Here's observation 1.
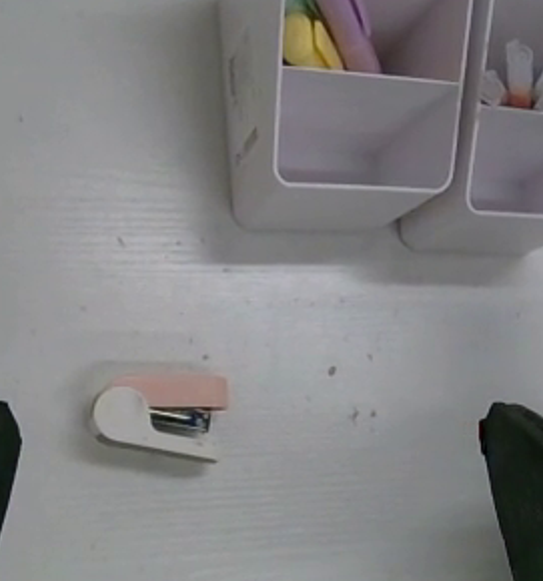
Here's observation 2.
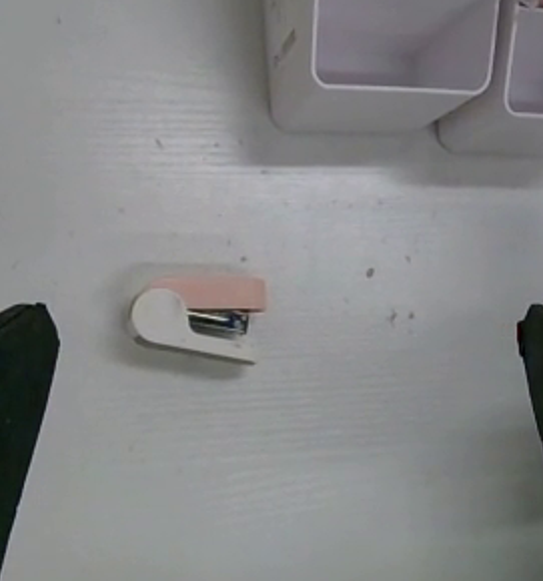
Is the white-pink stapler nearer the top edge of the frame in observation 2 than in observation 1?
yes

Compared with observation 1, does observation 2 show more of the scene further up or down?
down

